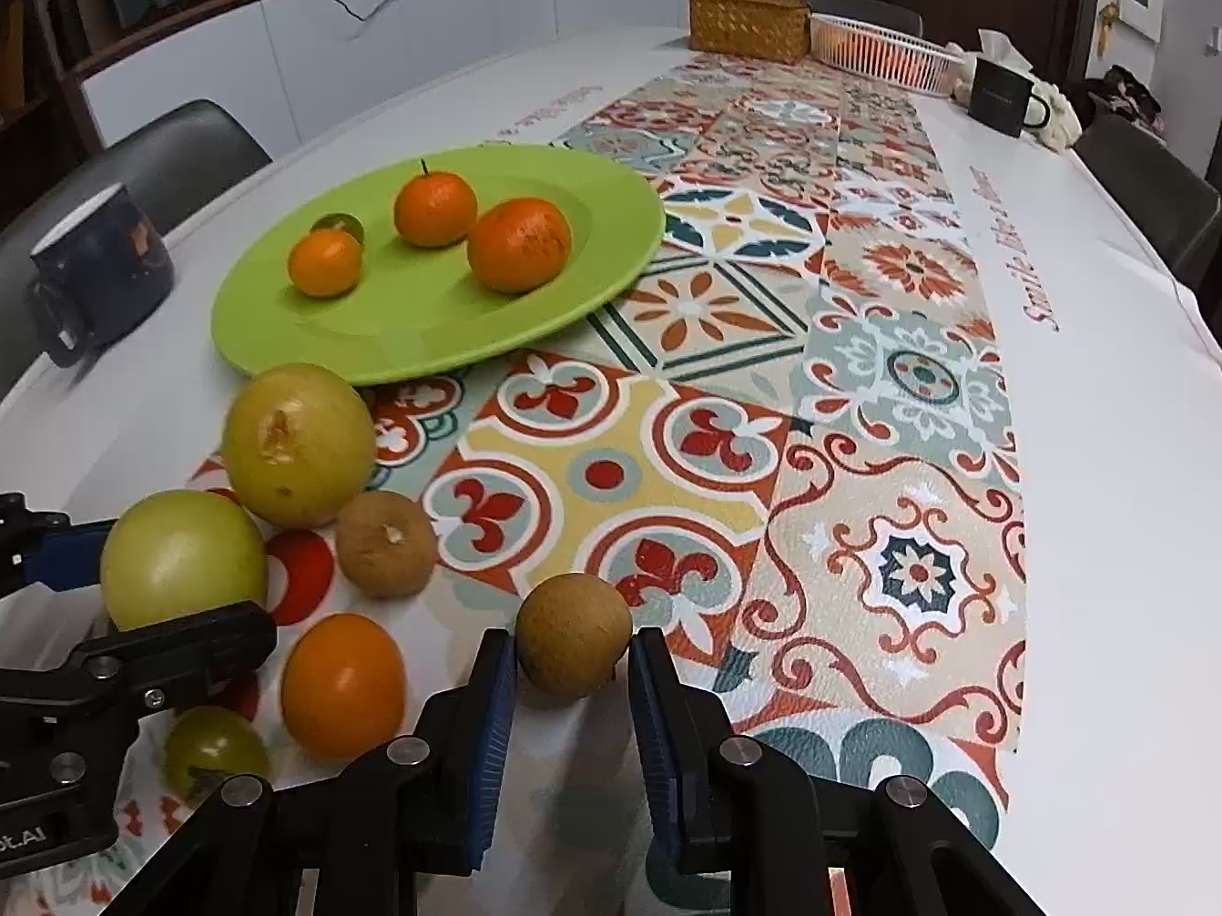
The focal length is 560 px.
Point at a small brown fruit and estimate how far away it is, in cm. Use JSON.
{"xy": [574, 637], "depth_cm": 11.3}
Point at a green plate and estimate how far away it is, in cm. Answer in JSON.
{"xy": [382, 341], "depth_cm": 19.9}
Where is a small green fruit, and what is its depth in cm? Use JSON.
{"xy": [214, 747], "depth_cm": 10.3}
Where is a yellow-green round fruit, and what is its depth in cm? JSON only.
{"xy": [182, 560], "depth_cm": 11.2}
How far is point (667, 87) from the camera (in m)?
0.45
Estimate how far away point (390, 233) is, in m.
0.27
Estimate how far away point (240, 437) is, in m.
0.14
